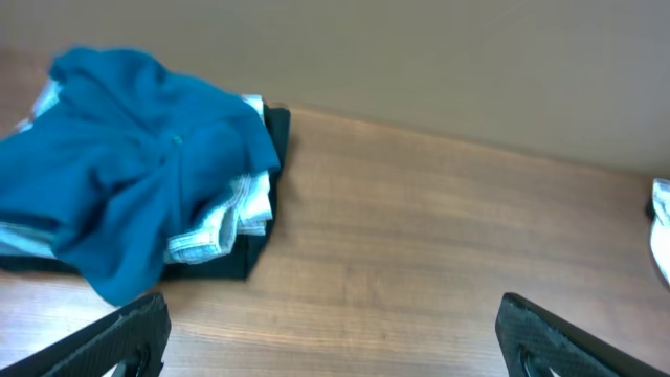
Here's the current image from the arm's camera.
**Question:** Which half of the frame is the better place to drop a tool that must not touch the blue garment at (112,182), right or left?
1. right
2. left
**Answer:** 1

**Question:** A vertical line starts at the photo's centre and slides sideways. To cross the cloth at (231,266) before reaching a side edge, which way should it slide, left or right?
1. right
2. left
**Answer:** 2

